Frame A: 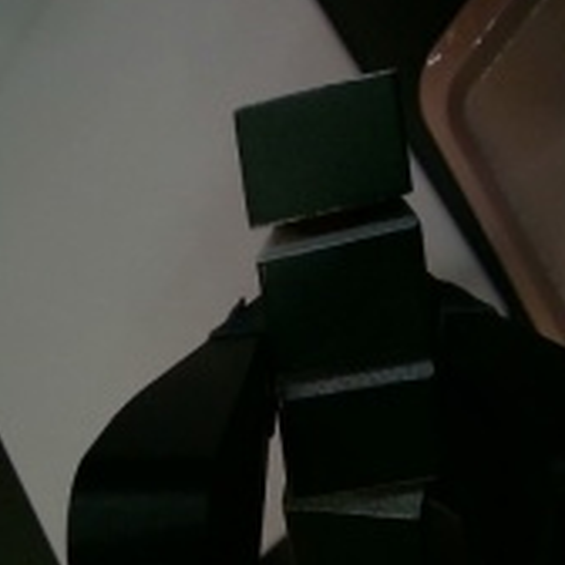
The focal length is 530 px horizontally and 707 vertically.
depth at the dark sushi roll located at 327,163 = 10.9 cm
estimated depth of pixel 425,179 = 22.5 cm
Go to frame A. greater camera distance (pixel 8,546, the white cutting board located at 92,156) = pixel 8,546
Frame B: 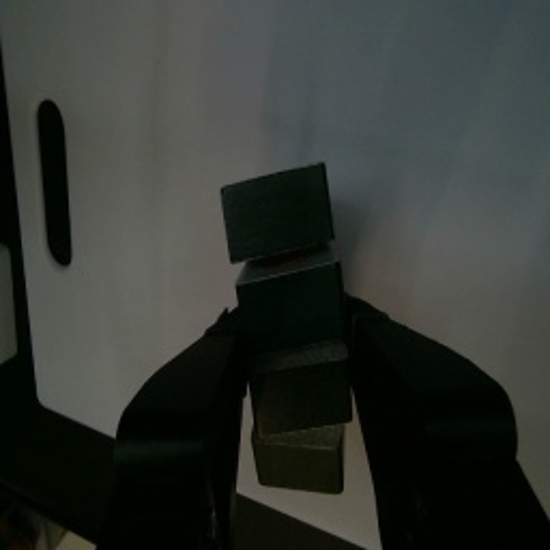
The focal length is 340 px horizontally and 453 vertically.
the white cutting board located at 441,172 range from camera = 16.3 cm
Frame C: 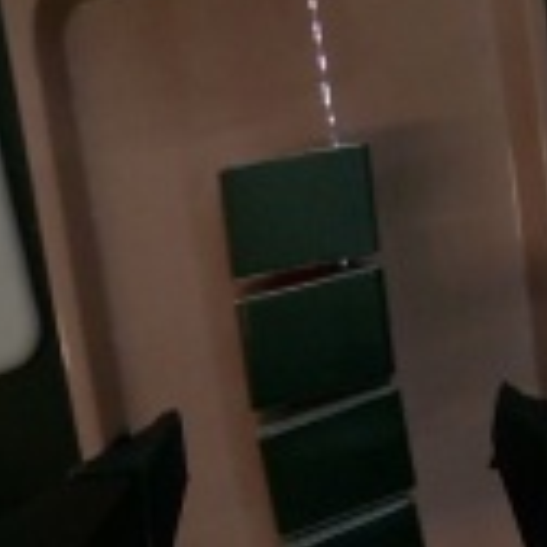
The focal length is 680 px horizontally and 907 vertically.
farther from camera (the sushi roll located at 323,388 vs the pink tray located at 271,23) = the pink tray
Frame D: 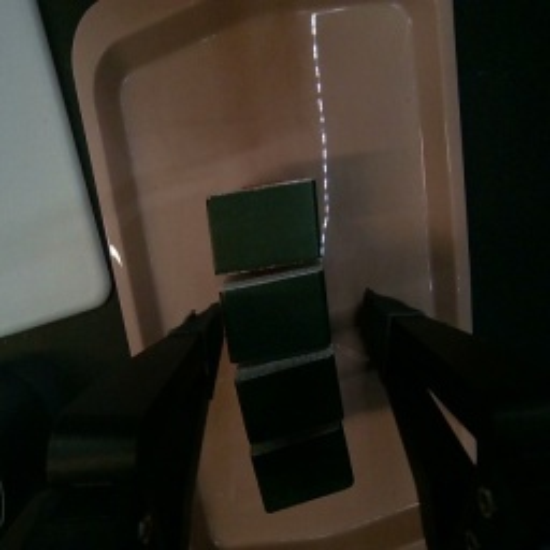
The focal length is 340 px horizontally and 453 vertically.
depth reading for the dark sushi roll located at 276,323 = 12.4 cm
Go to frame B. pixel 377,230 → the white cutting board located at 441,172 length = 3.7 cm
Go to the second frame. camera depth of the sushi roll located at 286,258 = 11.7 cm
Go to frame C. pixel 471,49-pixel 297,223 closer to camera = pixel 297,223
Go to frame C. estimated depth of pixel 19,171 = 20.3 cm
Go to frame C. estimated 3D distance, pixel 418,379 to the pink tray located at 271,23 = 9.4 cm
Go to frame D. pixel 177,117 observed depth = 14.8 cm
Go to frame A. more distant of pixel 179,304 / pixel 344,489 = pixel 179,304
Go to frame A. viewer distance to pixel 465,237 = 22.0 cm
